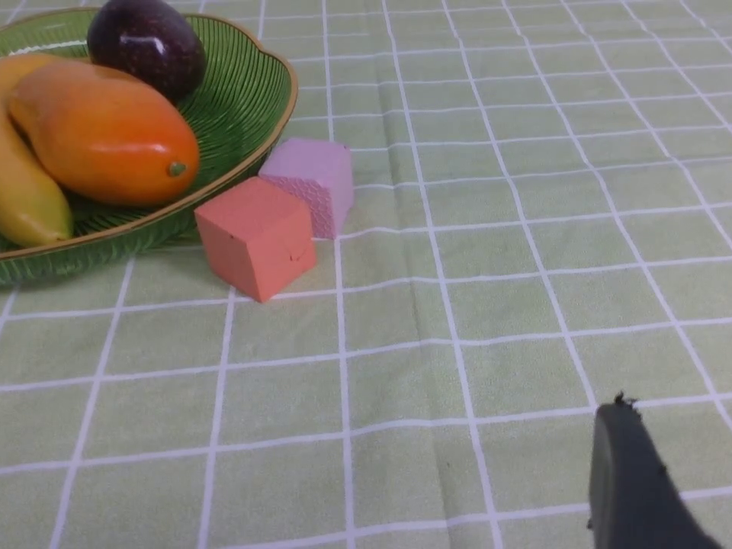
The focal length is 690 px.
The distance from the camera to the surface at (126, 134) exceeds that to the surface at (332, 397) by 57 mm.
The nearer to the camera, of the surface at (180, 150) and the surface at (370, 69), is the surface at (180, 150).
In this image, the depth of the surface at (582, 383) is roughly 266 mm.
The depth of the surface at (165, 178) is 337 mm.
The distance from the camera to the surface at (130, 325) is 305 mm.
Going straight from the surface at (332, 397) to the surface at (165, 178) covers 140 mm.
